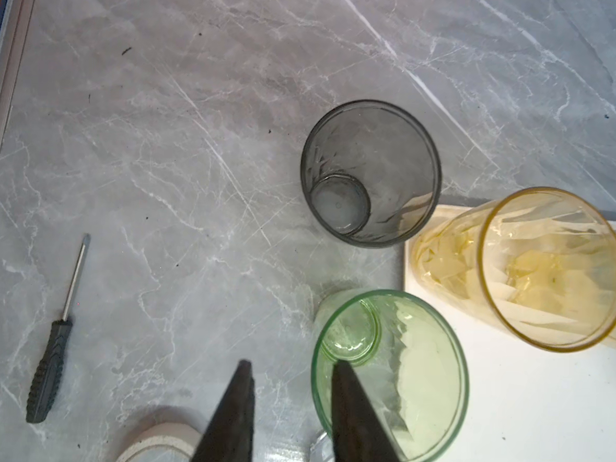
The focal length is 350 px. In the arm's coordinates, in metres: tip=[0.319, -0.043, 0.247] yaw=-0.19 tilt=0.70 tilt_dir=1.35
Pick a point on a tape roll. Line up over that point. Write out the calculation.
Tape roll: pixel (172, 436)
Spot straight below the gripper: (284, 304)
Error right in the image ≈ -0.090 m
Error up in the image ≈ -0.093 m
Image right, in the arm's axes = (cos(yaw), sin(yaw)) = (cos(-0.19), sin(-0.19)) = (0.982, -0.189)
Image up, in the arm's axes = (-sin(yaw), cos(yaw)) = (0.189, 0.982)
Move = error right × image right + error up × image up = -0.090 × (0.982, -0.189) + (-0.093) × (0.189, 0.982) = (-0.106, -0.074) m
Target = tip + move = (0.319, -0.043) + (-0.106, -0.074) = (0.213, -0.117) m
Length of the move = √((-0.106)² + (-0.074)²) = 0.129 m
Lined up before moving (within 0.02 m)? 0.129 ≥ 0.02, so no
